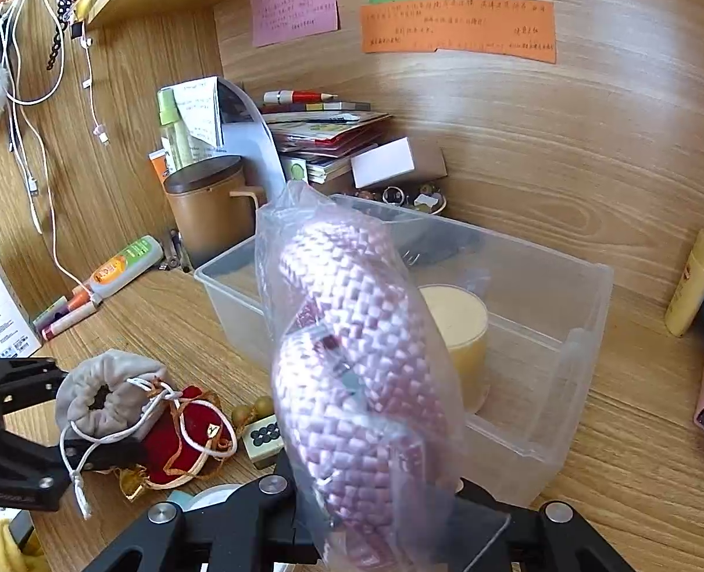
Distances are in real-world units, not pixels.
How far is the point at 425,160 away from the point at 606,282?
8.06 inches

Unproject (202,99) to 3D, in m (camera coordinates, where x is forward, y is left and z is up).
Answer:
(0.288, 0.140, 0.181)

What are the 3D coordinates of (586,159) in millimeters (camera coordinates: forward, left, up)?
(270, -216, 125)

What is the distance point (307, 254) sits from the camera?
0.082 meters

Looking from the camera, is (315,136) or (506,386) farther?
(315,136)

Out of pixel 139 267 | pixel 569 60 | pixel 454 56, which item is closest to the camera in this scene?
pixel 569 60

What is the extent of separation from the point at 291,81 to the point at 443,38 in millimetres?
217

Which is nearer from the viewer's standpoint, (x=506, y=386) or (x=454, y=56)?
(x=506, y=386)

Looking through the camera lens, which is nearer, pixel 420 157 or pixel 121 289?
pixel 420 157

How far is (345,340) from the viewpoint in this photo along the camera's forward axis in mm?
70

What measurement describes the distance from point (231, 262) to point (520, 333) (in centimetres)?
23.5

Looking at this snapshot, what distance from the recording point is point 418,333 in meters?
0.071

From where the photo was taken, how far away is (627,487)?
145 millimetres

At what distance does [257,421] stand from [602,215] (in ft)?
1.153

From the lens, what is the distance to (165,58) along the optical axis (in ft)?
1.276

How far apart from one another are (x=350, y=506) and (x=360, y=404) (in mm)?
20

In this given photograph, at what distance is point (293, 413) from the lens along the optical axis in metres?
0.067

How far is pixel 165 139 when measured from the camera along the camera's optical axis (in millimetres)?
359

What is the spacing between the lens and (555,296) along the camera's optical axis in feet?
0.774

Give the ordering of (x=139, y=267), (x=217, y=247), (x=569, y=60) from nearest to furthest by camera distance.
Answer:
(x=569, y=60)
(x=217, y=247)
(x=139, y=267)

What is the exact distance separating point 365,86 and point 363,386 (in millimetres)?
398

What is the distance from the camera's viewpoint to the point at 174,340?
0.301 metres

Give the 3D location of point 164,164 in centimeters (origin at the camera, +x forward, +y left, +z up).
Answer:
(43.5, 25.8, 17.6)
